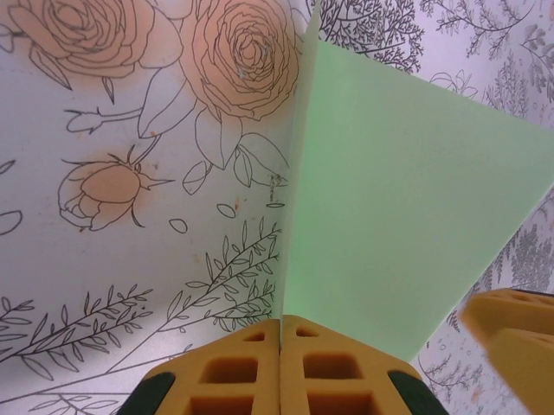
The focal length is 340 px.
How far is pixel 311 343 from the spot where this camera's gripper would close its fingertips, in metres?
0.021

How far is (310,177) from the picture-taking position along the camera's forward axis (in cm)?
12.3

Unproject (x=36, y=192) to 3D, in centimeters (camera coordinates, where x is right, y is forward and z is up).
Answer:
(-5.3, 7.5, 0.3)

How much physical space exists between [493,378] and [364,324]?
0.840 ft

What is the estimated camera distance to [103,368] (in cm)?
9.2

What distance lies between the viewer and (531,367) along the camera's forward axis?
0.124m

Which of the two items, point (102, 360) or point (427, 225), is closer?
point (102, 360)

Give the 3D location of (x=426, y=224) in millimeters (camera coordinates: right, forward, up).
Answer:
(69, 153, -8)

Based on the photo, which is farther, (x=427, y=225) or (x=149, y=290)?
(x=427, y=225)

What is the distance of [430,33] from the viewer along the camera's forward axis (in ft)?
0.497

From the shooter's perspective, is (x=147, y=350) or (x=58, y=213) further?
(x=147, y=350)

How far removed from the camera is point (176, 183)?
0.094 m

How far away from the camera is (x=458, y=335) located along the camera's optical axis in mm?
241

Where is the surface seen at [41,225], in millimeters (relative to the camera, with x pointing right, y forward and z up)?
(-53, 77, -4)

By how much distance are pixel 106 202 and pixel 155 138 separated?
0.020 metres

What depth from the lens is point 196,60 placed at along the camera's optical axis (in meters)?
0.091

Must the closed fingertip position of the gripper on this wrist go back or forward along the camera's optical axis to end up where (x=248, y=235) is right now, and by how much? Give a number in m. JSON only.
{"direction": "forward", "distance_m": 0.019}

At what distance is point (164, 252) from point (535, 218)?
0.329 metres

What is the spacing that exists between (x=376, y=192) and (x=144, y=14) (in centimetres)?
10.1

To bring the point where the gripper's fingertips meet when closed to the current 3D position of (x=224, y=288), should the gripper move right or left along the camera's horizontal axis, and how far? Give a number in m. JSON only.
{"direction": "left", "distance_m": 0.018}

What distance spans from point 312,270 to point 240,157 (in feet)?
0.175

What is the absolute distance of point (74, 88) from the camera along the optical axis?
0.249 feet

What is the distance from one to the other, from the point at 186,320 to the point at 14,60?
0.079m

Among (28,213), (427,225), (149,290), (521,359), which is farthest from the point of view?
(427,225)

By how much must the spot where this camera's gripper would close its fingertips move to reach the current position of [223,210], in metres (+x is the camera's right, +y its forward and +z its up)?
(-0.017, 0.012, 0.034)

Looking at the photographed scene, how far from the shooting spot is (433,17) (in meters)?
0.151

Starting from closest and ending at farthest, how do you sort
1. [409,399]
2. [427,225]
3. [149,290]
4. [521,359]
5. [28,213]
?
[409,399] < [28,213] < [149,290] < [521,359] < [427,225]
